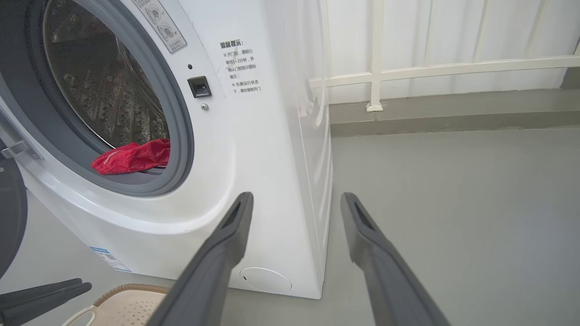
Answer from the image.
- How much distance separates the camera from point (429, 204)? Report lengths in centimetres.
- 60.0 centimetres
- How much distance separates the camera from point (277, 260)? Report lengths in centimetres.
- 37.4 centimetres
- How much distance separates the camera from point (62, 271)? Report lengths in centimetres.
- 65.1 centimetres
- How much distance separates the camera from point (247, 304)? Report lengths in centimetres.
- 47.4 centimetres
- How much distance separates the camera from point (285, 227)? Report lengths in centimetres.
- 32.0 centimetres
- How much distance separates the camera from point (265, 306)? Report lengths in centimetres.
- 46.4 centimetres
